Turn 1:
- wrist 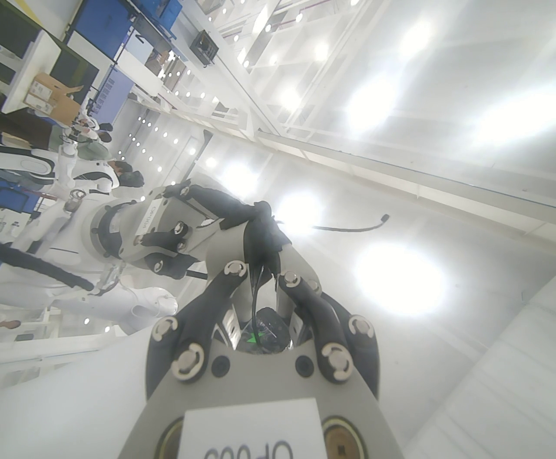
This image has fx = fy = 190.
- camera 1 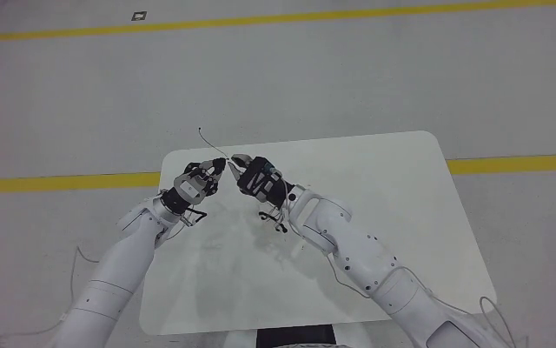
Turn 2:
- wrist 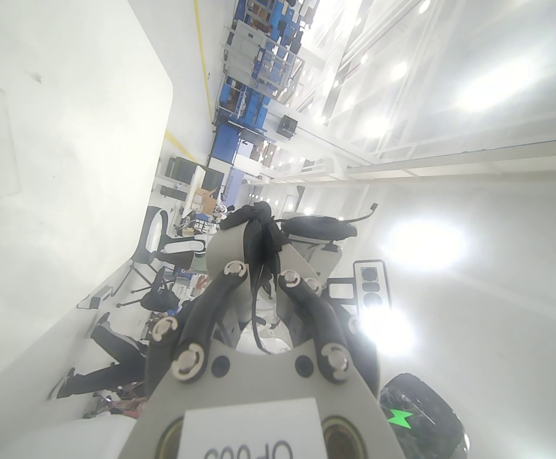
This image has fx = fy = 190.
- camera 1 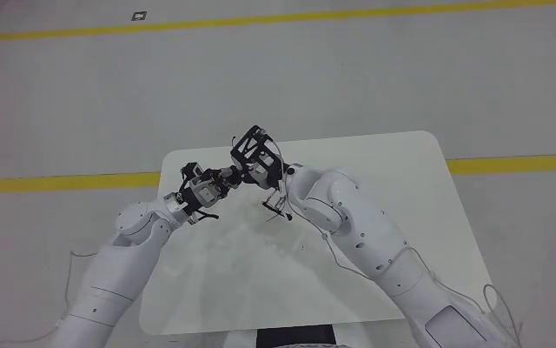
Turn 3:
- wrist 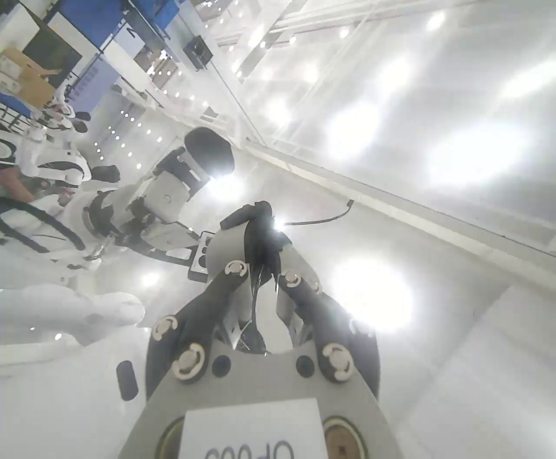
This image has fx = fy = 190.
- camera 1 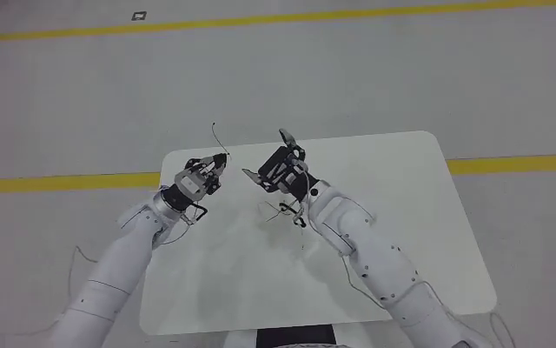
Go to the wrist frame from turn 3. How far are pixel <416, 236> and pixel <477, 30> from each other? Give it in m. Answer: ~3.91 m
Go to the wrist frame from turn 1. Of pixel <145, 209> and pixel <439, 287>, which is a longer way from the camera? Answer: Pixel <439, 287> is more distant.
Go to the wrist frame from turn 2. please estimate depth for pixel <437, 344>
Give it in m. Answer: That's 3.52 m.
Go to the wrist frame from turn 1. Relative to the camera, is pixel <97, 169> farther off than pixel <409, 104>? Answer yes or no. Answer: No.
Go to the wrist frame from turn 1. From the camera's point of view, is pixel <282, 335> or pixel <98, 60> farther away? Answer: Pixel <98, 60> is further away.
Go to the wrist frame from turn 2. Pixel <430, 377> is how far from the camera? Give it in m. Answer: About 3.50 m from the camera.
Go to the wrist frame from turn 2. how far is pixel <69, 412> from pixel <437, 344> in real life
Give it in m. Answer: Estimated: 5.43 m.
